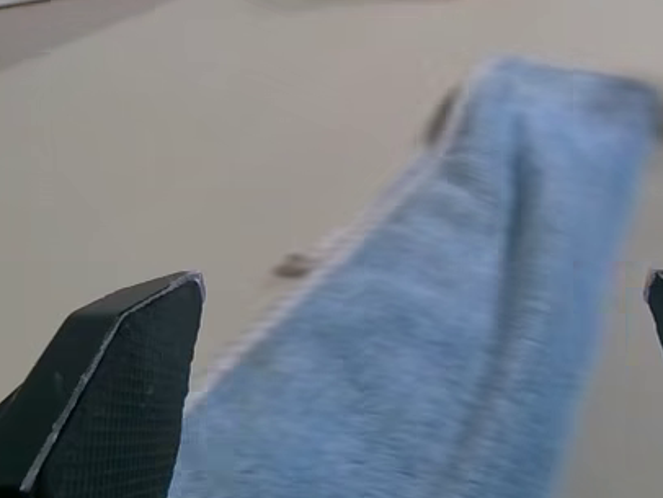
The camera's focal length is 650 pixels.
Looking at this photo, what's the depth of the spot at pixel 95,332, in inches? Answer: 3 inches
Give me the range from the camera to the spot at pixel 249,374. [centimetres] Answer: 21 centimetres
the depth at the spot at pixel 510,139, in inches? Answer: 13 inches
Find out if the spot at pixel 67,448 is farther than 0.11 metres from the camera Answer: No
